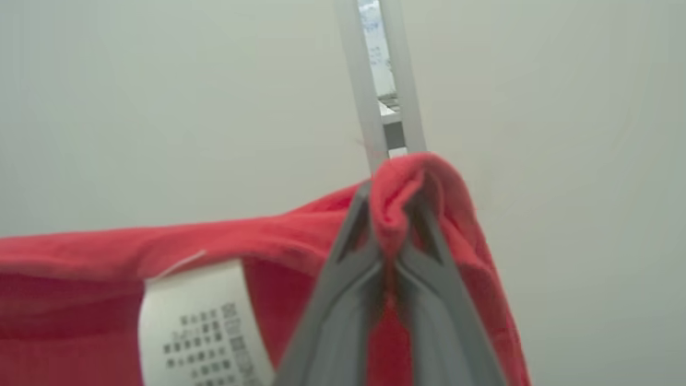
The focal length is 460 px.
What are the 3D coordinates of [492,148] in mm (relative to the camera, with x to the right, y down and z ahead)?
(239, -71, 708)

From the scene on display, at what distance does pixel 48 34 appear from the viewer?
3.004 ft

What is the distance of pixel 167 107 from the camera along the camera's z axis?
86.7 centimetres

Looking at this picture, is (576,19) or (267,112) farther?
(267,112)

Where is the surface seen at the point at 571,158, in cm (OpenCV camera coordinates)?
(35.2, -5.2, 67.6)

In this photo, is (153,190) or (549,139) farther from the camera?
(153,190)

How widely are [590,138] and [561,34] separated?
0.539 ft

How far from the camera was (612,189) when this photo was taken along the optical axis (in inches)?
26.23

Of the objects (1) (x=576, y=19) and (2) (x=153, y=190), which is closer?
(1) (x=576, y=19)

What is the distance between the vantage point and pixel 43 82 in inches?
37.06

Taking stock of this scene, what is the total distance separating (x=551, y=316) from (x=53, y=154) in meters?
1.009

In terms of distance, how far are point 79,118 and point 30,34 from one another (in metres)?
0.204

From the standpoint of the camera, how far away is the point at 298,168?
2.667 feet

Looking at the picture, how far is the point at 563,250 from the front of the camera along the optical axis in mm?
702

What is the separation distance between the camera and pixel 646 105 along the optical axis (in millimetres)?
631

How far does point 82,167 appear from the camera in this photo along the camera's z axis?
37.54 inches

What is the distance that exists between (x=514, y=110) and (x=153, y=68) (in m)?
0.657

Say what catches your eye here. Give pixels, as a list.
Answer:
- red fabric jersey (13,323)
